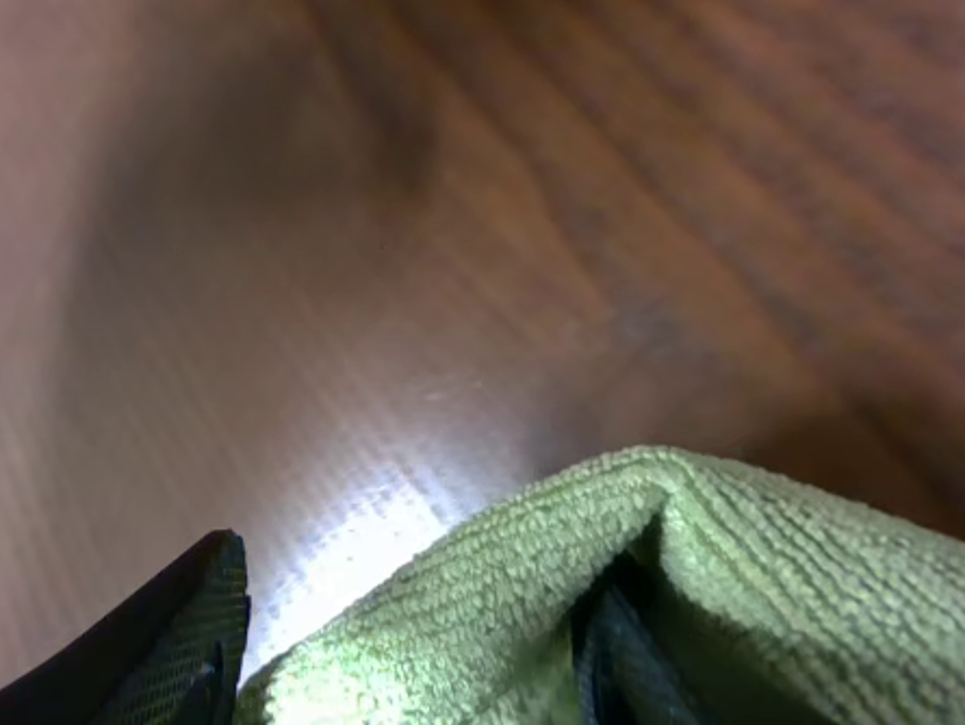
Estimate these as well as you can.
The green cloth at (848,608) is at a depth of 6.8 cm.
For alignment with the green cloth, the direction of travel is right.
